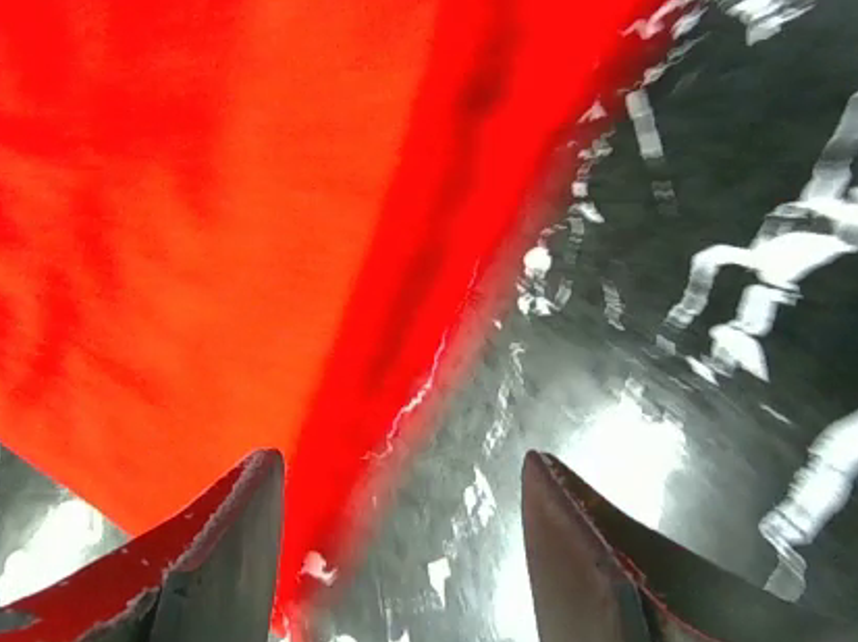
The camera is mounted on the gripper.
How far forward must the end effector still travel before its fingertips draw level with the red cloth at [173, 169]?
11.7 centimetres
In order to align with the red cloth at [173, 169], should the arm translate left or right?
left
